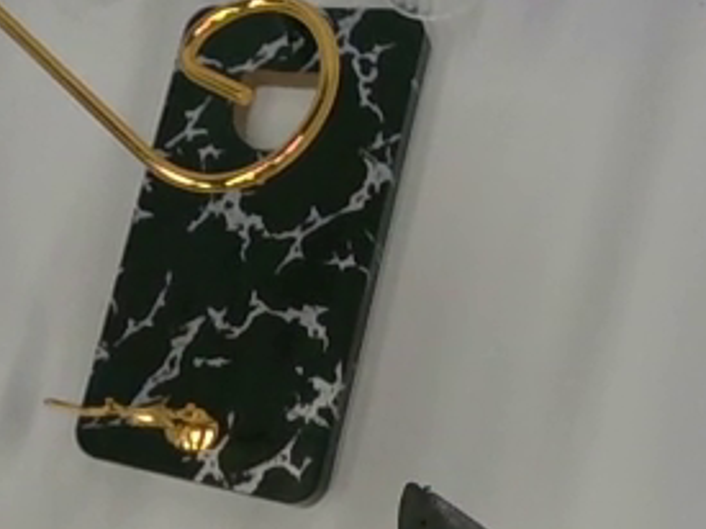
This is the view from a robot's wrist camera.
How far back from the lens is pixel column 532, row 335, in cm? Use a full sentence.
The camera sees pixel column 532, row 335 at a depth of 49.4 centimeters.
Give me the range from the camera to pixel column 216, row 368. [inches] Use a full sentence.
In this image, the depth of pixel column 216, row 368 is roughly 20.1 inches.
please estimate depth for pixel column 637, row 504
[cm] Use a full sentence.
Seen from the camera, pixel column 637, row 504 lies at a depth of 45.8 centimeters.
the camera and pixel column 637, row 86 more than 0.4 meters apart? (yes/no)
yes
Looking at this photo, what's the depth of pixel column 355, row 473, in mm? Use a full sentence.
From the viewpoint of this photo, pixel column 355, row 473 is 494 millimeters away.
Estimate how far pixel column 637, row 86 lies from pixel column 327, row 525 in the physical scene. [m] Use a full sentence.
Pixel column 637, row 86 lies at a distance from pixel column 327, row 525 of about 0.262 meters.
